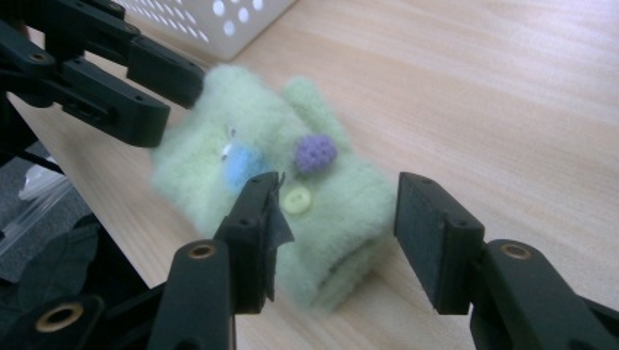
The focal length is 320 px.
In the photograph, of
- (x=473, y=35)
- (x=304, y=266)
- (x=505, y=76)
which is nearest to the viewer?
(x=304, y=266)

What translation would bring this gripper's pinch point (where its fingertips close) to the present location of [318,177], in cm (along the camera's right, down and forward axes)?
(-0.5, -0.6, 1.4)

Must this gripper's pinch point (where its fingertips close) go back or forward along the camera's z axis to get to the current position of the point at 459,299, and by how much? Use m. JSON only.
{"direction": "back", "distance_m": 0.040}

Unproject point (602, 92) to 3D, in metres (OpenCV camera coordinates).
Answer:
(0.138, -0.039, 0.149)

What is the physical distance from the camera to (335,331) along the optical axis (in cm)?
12.9

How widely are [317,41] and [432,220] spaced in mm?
186

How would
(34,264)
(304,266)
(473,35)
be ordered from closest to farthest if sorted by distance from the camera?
(304,266) < (473,35) < (34,264)

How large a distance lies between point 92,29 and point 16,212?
1467 millimetres

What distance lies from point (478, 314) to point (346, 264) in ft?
0.20

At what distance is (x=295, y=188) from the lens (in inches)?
4.88

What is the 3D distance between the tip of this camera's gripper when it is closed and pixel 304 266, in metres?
0.03

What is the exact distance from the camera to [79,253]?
0.29 m

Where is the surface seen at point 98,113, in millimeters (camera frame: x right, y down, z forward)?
(-86, -25, 129)

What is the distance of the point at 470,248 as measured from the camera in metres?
0.07

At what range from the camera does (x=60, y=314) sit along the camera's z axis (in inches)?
2.16

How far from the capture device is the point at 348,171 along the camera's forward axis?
5.07 inches

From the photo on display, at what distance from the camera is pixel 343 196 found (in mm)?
123

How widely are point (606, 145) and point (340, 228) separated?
4.84 inches

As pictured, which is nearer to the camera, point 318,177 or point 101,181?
point 318,177

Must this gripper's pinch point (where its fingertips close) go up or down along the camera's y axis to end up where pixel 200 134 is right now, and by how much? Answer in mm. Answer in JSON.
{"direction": "up", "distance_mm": 25}

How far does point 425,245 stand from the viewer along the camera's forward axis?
0.08 meters

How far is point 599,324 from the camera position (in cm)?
4.8

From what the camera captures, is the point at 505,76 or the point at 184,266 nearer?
the point at 184,266

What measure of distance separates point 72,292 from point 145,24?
0.25 m

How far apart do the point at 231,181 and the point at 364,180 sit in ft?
0.16

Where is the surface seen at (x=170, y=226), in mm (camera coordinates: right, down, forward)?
(-79, 30, 179)

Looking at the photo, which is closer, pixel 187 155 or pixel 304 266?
pixel 304 266
